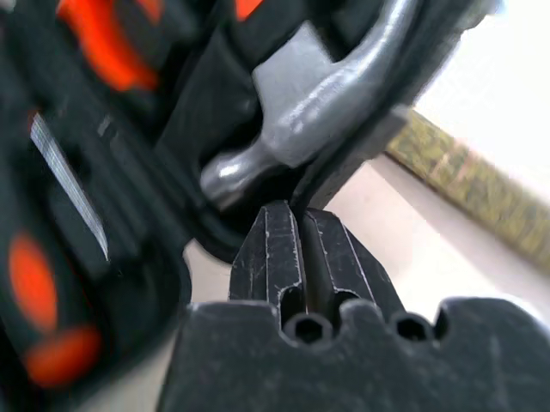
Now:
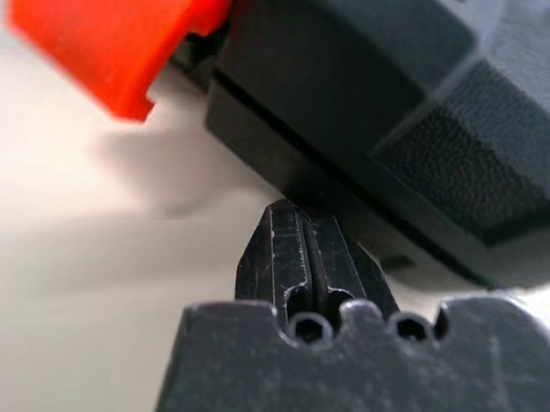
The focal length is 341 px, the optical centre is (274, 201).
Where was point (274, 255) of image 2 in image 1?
on the gripper
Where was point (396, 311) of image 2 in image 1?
on the gripper
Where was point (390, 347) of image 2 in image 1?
on the gripper
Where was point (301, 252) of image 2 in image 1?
on the gripper
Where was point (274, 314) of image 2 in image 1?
on the gripper
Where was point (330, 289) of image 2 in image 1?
on the gripper
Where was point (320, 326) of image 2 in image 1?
on the gripper
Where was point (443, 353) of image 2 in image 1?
on the gripper
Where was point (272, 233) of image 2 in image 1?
on the gripper
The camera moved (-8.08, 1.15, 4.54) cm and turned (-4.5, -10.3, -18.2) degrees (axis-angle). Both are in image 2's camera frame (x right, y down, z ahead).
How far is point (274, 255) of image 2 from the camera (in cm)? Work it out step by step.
Same point in image 1: it moves with the camera, so can't triangulate
Estimated depth ≈ 6.6 cm
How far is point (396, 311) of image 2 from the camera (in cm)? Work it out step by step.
Same point in image 1: it moves with the camera, so can't triangulate
Estimated depth ≈ 5.8 cm
